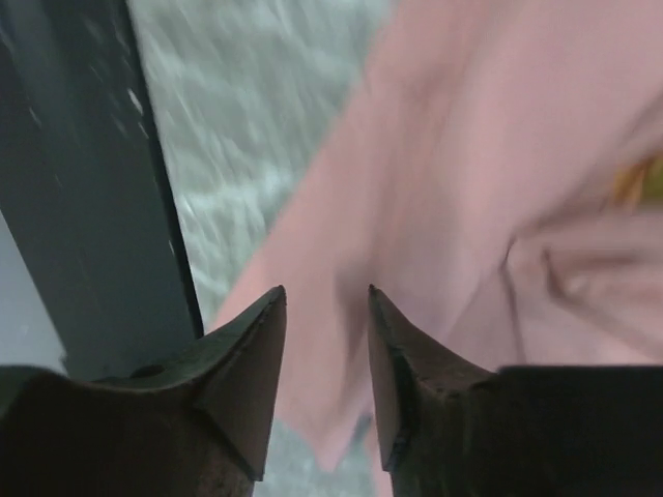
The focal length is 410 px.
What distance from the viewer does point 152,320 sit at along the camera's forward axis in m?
0.261

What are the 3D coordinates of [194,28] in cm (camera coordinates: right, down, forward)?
(-6.3, -9.4, 17.4)

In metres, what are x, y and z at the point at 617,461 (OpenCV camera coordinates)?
(0.020, 0.016, 0.029)

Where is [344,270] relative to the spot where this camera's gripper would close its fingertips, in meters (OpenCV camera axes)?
(0.008, -0.007, 0.047)

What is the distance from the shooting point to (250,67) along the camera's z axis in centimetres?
17.6

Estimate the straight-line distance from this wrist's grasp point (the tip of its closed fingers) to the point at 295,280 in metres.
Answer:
0.065

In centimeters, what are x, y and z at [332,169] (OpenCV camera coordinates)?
(-0.3, -3.5, 18.6)

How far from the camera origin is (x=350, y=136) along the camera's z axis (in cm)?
17.7

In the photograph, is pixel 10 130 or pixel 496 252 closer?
pixel 496 252

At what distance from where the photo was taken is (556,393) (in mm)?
32

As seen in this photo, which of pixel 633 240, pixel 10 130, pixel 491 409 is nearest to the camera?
pixel 491 409

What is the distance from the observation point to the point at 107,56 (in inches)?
7.43

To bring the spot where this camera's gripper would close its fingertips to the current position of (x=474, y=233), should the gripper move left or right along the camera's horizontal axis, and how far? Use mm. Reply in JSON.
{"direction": "right", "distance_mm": 57}

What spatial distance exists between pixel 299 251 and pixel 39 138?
15.5 centimetres

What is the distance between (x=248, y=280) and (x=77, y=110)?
0.123 m

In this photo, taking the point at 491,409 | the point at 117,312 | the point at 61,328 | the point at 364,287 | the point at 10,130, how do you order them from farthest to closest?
the point at 61,328, the point at 117,312, the point at 10,130, the point at 364,287, the point at 491,409

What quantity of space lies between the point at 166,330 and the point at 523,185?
0.227 m

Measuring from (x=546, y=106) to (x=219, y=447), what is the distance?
0.135m

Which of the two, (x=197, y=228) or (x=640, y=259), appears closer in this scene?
(x=640, y=259)

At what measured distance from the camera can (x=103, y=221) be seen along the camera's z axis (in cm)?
23.3

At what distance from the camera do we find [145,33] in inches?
7.12

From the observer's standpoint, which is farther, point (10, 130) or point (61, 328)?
point (61, 328)

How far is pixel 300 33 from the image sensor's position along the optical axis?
0.164 m

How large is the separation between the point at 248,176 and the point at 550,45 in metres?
0.136

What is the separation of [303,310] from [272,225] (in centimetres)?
4.7

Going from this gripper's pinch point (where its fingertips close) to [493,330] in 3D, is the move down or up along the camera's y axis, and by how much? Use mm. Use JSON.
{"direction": "down", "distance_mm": 23}

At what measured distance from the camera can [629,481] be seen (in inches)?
1.12
